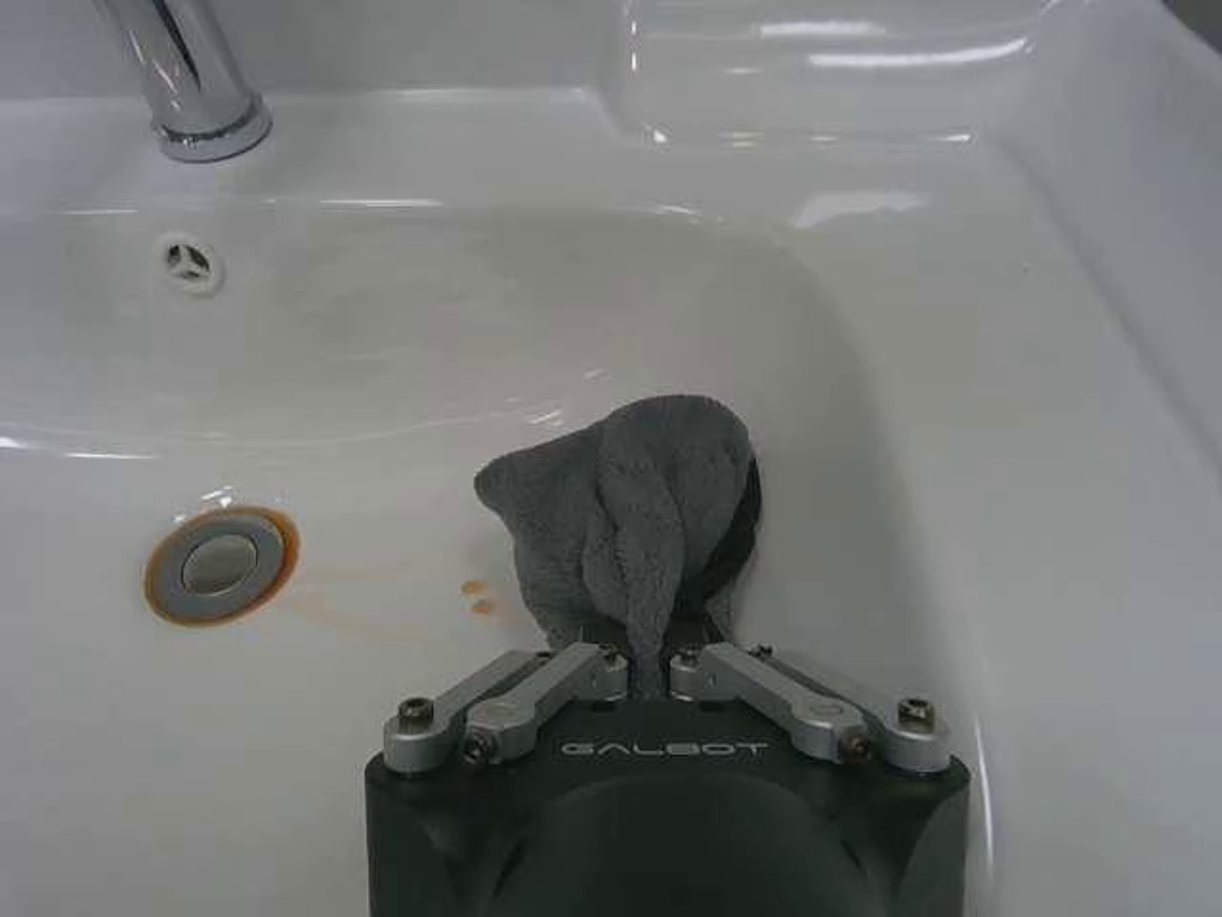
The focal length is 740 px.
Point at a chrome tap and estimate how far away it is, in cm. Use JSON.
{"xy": [210, 115], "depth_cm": 31.3}
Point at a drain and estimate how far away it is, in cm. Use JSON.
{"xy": [226, 562], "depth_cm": 32.6}
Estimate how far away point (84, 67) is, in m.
0.346
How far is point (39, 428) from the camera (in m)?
0.351
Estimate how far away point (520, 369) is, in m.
0.322
